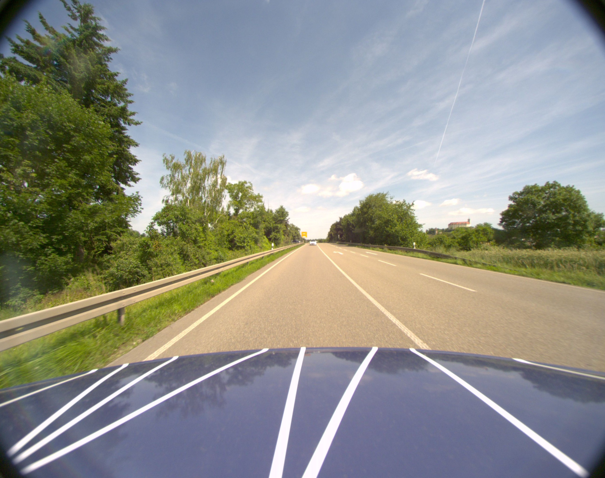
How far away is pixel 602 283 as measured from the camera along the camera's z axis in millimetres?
6754

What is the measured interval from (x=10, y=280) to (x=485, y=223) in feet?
152

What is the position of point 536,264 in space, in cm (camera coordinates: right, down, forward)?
(1124, 109, 1026)

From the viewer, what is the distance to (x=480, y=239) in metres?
29.6

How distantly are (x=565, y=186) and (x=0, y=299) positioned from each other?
5324 cm

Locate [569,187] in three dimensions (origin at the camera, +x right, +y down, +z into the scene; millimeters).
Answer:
(35933, -7249, 28768)

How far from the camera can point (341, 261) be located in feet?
49.2

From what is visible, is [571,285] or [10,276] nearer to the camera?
[571,285]

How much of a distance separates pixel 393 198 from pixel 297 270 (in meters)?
43.1

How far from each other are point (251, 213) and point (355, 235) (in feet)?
123

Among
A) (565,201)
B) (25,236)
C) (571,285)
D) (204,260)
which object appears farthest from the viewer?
(565,201)

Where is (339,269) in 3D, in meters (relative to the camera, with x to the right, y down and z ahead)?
(1.88, 1.50, 11.21)

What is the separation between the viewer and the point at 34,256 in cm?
936

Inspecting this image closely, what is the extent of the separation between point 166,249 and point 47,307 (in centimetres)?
478

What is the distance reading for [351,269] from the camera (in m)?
11.2

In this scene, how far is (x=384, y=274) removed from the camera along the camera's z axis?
961cm

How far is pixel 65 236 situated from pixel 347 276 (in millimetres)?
13747

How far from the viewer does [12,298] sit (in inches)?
367

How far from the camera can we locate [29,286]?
9401mm

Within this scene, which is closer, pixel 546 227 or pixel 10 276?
pixel 10 276

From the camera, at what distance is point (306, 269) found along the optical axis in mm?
11994

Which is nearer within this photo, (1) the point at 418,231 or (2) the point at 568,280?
(2) the point at 568,280

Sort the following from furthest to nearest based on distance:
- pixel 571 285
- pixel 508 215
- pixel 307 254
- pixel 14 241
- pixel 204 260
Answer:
pixel 508 215, pixel 307 254, pixel 204 260, pixel 14 241, pixel 571 285
